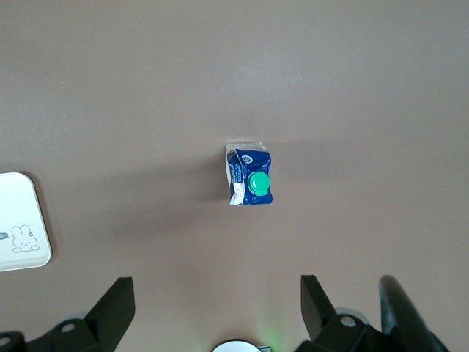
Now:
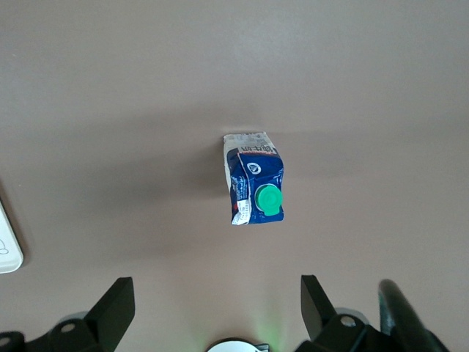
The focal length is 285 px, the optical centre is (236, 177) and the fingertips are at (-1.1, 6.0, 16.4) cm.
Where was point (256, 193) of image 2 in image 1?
[248, 178]
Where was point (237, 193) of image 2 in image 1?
[233, 178]
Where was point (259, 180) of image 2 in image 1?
[251, 167]
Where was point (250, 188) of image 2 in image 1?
[243, 173]
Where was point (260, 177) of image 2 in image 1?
[251, 164]
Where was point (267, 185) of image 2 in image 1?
[258, 172]
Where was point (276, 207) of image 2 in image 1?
[265, 188]
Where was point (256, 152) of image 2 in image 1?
[250, 149]
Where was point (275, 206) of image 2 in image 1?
[264, 188]
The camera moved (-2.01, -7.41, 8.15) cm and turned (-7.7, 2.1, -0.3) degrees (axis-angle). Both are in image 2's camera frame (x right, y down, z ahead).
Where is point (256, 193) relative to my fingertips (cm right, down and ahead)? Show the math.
In image 1: (248, 178)
Lens distortion: small
Without the rotation = (248, 178) rotated by (7.7, -2.1, 0.3) degrees = (238, 140)
Shift in y = 140 − 193 = -53 px
Pixels from centre = 140 − 177 = -37 px
Depth = (focal length × move down − pixels from centre × move ahead) ÷ shift = (285 × (-7.41) − (-37) × 8.15) ÷ (-53) = (-2111.85 − (-301.55)) ÷ (-53) = -1810.3 ÷ (-53) = 34.2 cm
Right of the camera = (x − centre x) × depth ÷ focal length = (256 − 236) × 34.2 ÷ 285 = 2.4 cm
Down from the camera = (y − centre y) × depth ÷ focal length = (193 − 177) × 34.2 ÷ 285 = 1.9 cm
Offset = (right, down, depth) − fingertips = (2.4, 1.9, 34.2) − (-1.1, 6.0, 16.4) = (3.5, -4.1, 17.8) cm
Would the fingertips close on that exact spot? no
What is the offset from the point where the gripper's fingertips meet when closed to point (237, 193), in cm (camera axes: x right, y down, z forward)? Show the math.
In image 1: (233, 178)
Lens distortion: small
Without the rotation = (233, 178) rotated by (7.7, -2.1, 0.3) degrees = (223, 139)
Shift in y = 139 − 193 = -54 px
Pixels from centre = 139 − 177 = -38 px
Depth = (focal length × move down − pixels from centre × move ahead) ÷ shift = (285 × (-7.41) − (-38) × 8.15) ÷ (-54) = (-2111.85 − (-309.7)) ÷ (-54) = -1802.15 ÷ (-54) = 33.4 cm
Right of the camera = (x − centre x) × depth ÷ focal length = (237 − 236) × 33.4 ÷ 285 = 0.1 cm
Down from the camera = (y − centre y) × depth ÷ focal length = (193 − 177) × 33.4 ÷ 285 = 1.9 cm
Offset = (right, down, depth) − fingertips = (0.1, 1.9, 33.4) − (-1.1, 6.0, 16.4) = (1.2, -4.1, 17.0) cm
Would the fingertips close on that exact spot? no
